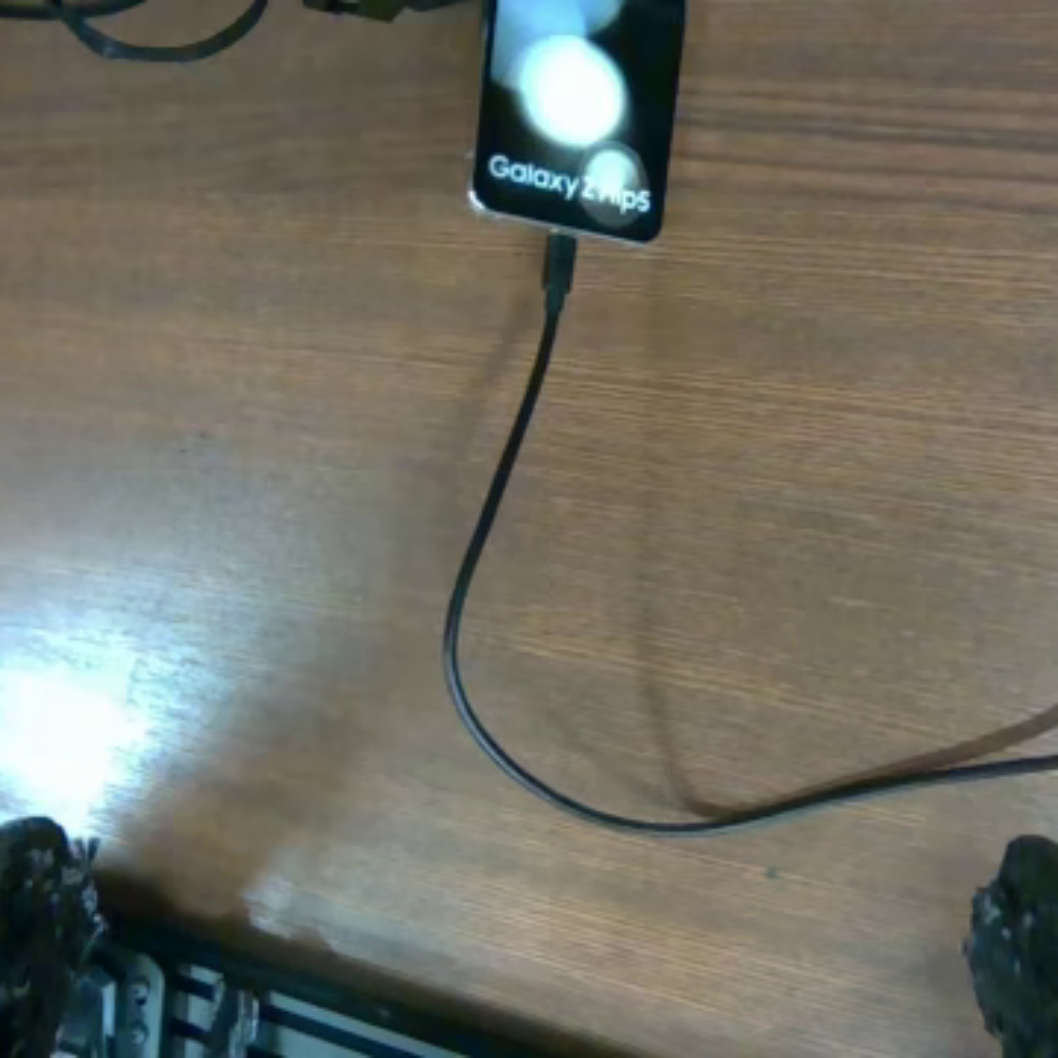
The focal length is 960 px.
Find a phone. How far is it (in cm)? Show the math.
Location: (571, 151)
Edge pixels: (480, 106), (674, 123)
Span in pixels = sqrt((674 - 480)**2 + (123 - 106)**2) = 195 px
Physical span ~ 7.0 cm
Depth = focal length * physical span / span in pixels = 960 * 7.0 / 195 = 34.5 cm
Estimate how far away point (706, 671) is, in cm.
33.8
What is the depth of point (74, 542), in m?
0.427
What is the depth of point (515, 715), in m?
0.363
